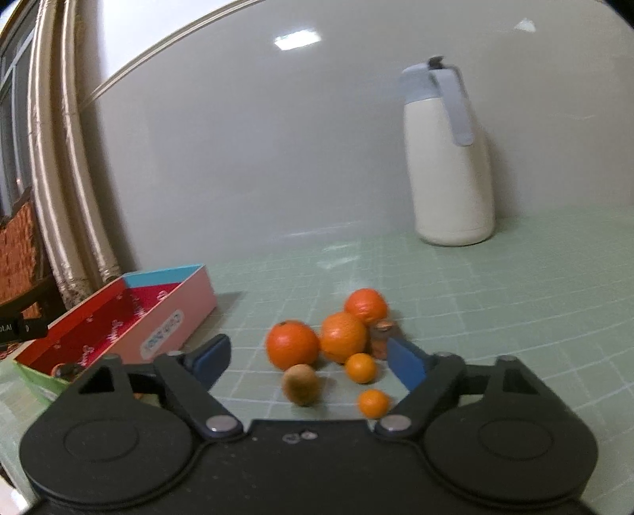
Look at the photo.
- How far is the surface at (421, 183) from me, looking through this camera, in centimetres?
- 37.5 centimetres
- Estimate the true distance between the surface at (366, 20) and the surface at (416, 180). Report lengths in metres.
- 0.323 metres
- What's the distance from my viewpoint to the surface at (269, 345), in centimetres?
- 21.7 centimetres
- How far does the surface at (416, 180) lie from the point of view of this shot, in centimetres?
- 38.3 centimetres
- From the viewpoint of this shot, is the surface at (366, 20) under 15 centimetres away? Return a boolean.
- false
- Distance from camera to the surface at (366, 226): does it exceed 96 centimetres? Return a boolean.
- false
